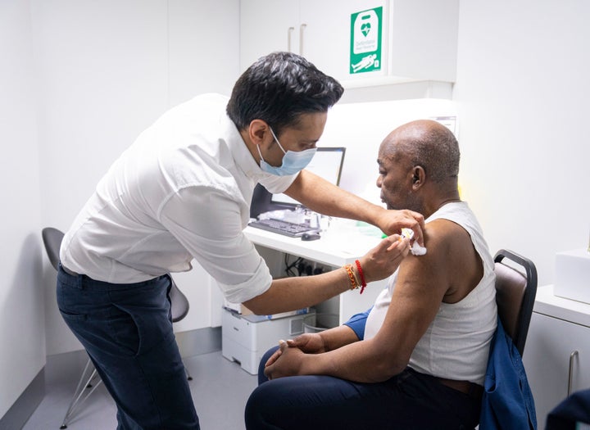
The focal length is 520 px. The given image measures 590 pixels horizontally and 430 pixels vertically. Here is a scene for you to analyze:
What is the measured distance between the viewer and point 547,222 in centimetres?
208

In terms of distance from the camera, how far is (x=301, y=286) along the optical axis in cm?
133

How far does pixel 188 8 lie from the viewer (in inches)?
122

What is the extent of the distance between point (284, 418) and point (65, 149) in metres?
2.10

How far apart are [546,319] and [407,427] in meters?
0.60

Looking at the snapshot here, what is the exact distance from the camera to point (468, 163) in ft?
7.80

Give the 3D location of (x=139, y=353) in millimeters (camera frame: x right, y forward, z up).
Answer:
(-415, 1380, -370)

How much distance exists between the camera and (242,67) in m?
3.31

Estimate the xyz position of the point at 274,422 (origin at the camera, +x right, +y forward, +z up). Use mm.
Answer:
(-52, 1341, -539)

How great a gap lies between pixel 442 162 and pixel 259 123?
1.73ft

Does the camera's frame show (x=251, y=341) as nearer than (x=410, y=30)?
No

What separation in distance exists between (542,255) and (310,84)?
140cm

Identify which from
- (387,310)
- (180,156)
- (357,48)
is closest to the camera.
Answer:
(180,156)

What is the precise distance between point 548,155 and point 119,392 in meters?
1.79

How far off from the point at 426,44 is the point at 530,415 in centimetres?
161

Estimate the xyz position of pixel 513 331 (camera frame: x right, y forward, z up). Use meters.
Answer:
(0.56, 1.32, -0.30)

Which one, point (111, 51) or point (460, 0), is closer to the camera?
point (460, 0)

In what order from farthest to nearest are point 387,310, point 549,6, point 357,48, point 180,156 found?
point 357,48 → point 549,6 → point 387,310 → point 180,156

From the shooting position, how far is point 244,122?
126cm

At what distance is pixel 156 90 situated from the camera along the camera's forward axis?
305 cm

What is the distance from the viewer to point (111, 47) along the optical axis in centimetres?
288

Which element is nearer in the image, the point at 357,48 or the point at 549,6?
the point at 549,6

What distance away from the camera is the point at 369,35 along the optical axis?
7.60 ft
